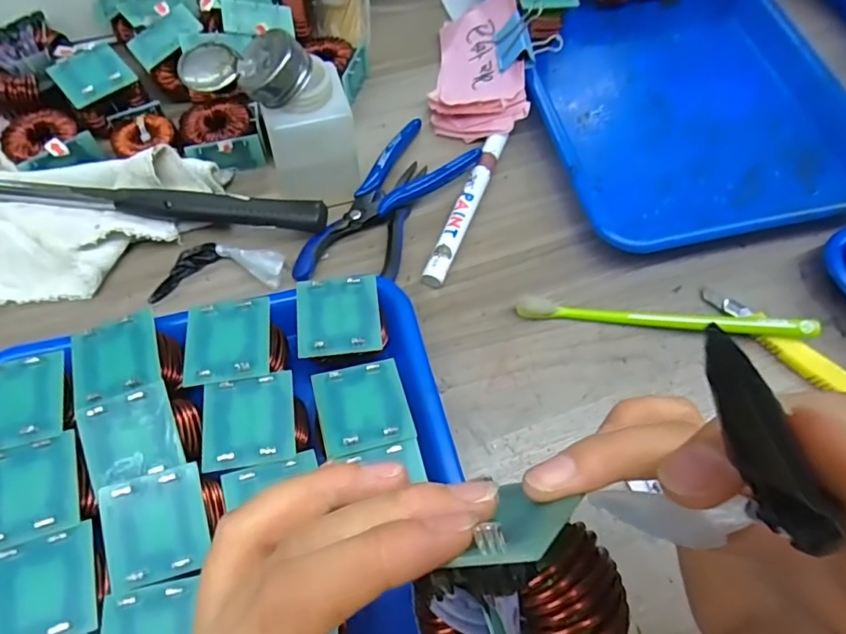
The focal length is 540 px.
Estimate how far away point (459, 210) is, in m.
0.380
